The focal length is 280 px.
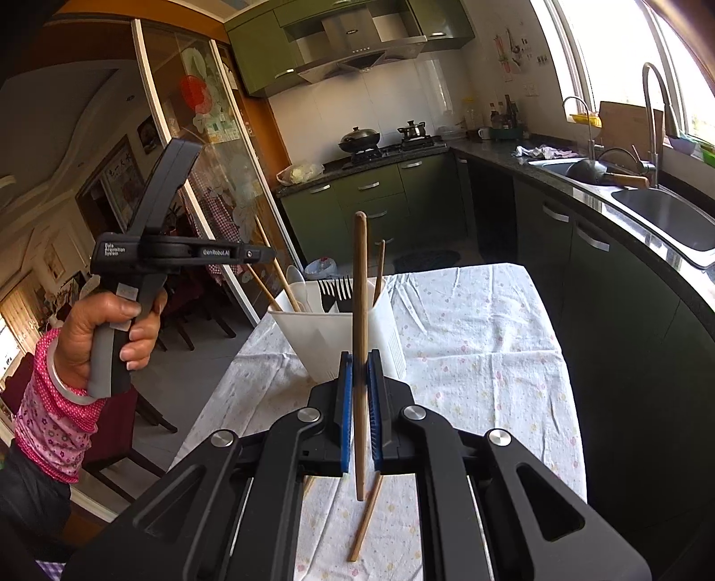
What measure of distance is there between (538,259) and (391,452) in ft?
3.334

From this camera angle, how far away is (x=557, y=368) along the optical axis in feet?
0.950

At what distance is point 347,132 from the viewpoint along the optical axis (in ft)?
6.628

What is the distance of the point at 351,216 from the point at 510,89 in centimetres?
150.9

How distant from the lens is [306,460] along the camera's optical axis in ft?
0.209

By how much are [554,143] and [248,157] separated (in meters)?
1.884

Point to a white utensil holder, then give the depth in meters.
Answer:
(339, 330), 0.293 meters

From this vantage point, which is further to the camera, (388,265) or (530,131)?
(388,265)

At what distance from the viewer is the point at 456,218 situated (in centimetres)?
186.5

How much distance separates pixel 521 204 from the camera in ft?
2.811

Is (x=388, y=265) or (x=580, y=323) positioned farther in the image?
(x=388, y=265)

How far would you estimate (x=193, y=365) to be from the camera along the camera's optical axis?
1.792 metres

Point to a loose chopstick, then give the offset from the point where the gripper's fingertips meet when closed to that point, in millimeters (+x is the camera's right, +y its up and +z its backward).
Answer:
[367, 518], offset (11, -201, -93)

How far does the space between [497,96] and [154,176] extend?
2200mm

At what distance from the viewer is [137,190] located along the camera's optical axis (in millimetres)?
2360

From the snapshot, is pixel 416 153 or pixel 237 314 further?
pixel 237 314

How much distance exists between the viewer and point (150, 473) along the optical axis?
0.993 meters

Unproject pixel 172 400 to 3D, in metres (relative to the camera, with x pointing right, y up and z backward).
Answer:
(-1.279, -0.738, -1.520)

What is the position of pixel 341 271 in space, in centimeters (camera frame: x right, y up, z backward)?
(-10.9, 19.4, -220.1)
